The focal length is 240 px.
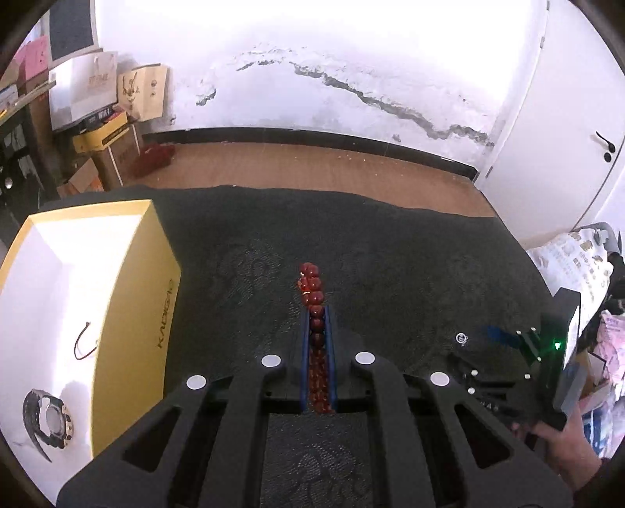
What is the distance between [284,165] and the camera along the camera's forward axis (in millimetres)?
1235

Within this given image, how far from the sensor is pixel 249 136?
52.66 inches

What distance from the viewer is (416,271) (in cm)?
30.1

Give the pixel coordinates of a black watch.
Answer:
(49, 418)

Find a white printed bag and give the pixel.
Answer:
[578, 269]

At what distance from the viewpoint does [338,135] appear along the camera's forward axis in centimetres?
136.3

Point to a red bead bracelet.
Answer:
[311, 287]

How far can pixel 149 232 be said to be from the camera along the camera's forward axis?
169mm

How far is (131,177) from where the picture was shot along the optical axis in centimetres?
102.5

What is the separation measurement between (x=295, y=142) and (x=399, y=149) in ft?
2.269

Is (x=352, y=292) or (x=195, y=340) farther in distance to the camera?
(x=352, y=292)

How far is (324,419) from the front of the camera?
17.7cm

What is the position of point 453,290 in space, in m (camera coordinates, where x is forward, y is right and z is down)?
(0.288, 0.194, 0.052)

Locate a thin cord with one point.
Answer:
(77, 345)

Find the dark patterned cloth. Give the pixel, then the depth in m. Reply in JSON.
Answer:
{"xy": [391, 265], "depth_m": 0.301}

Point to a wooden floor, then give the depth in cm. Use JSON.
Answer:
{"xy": [313, 163], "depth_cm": 127.9}

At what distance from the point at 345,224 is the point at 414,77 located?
1.347 m

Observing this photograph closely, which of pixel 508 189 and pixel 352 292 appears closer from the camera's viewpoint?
pixel 352 292

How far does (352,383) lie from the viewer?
6.9 cm

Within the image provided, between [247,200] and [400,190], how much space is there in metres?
1.108

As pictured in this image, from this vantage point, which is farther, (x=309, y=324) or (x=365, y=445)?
(x=365, y=445)

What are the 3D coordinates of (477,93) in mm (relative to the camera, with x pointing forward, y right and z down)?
(1039, 1102, -1067)

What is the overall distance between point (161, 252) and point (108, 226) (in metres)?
0.073
